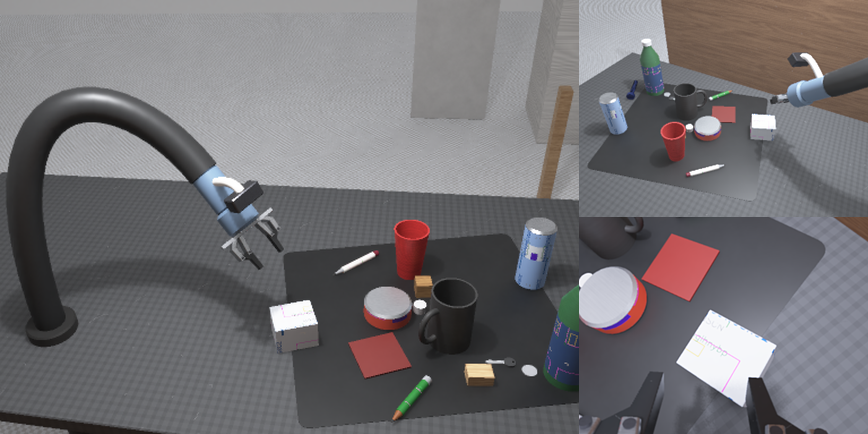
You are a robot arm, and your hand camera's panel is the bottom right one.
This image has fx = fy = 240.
distance from the box @ (727, 356) to the can @ (611, 300)? Roughly 16.5 cm.
So how far away from us is the box @ (727, 356) in this picture? Roughly 22.8 cm.
distance the surface at (603, 286) and the surface at (840, 430) Roughly 30.7 cm.
What's the distance between the tile @ (680, 266) and the surface at (767, 286)? Roughly 12.0 cm.
How far is the surface at (707, 338) from the surface at (700, 244)? Roughly 15.9 cm.
Need the camera-distance difference: the tile @ (680, 266) minus the surface at (707, 338). Roughly 9.0 cm.
